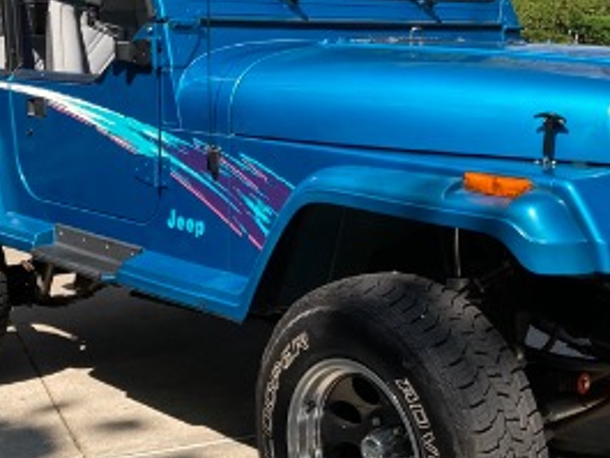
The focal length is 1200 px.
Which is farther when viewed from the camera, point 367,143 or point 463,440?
point 367,143

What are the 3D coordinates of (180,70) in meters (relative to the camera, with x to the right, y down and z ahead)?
(-0.38, -0.49, 3.67)

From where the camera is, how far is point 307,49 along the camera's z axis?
12.1 feet

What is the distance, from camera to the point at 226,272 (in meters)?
3.58

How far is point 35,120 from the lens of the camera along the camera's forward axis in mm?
4315

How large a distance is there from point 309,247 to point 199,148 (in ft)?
1.51

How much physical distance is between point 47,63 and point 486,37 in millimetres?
1638

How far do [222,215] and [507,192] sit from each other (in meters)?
1.12

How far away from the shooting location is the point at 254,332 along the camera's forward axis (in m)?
5.65

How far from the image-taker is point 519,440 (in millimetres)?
2683

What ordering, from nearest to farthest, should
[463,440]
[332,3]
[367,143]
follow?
1. [463,440]
2. [367,143]
3. [332,3]

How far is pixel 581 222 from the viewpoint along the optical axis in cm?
256

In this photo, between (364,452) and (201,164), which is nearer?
(364,452)

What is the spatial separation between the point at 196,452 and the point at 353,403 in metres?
1.23

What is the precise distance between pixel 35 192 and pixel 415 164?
1859 mm

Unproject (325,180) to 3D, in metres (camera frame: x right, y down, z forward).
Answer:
(0.05, -0.12, 3.03)

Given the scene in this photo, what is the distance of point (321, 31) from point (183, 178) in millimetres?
718

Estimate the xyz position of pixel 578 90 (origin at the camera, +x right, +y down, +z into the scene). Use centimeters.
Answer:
(65, -33, 283)

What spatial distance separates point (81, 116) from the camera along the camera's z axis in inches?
160

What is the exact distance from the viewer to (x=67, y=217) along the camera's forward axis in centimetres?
424

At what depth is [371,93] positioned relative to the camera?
3168 mm

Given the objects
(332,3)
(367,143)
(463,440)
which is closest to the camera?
(463,440)
